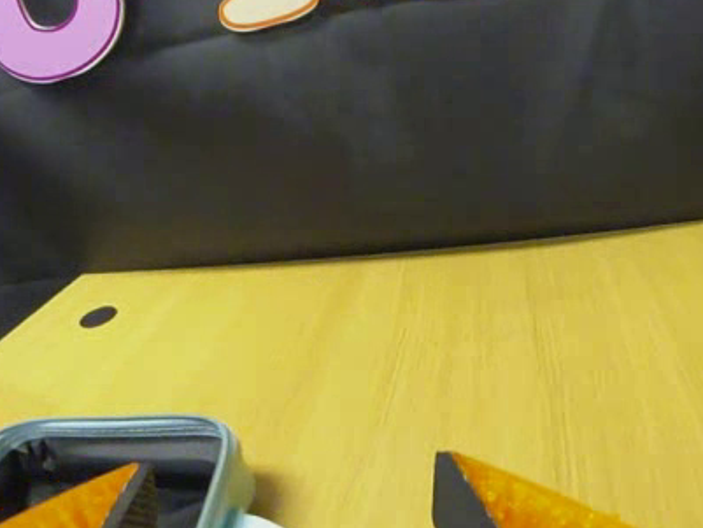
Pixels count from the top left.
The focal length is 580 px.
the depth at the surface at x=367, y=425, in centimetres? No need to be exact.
Approximately 43 cm.
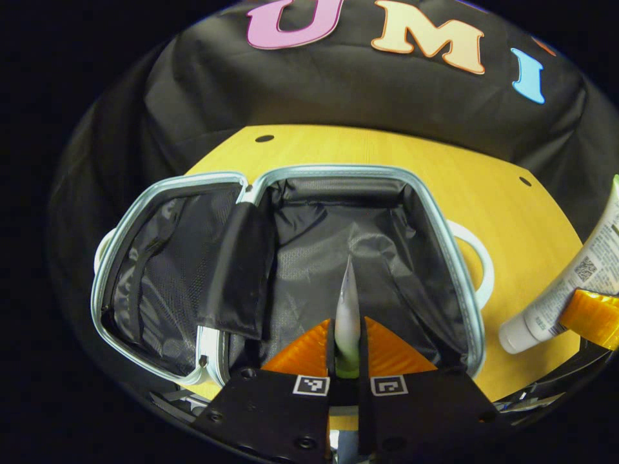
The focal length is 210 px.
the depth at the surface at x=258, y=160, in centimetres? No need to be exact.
Approximately 44 cm.
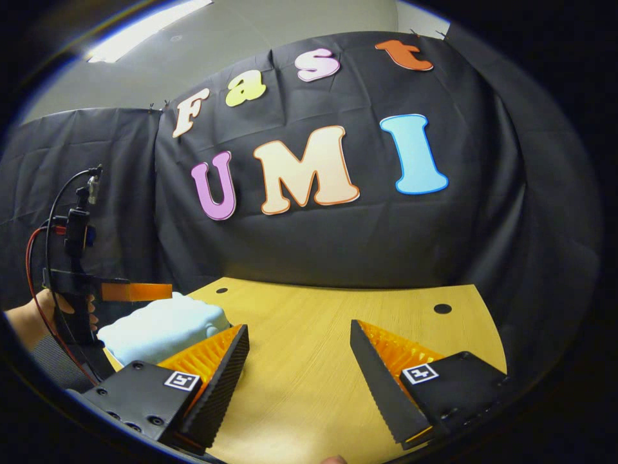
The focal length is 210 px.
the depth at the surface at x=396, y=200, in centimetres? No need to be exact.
Approximately 62 cm.
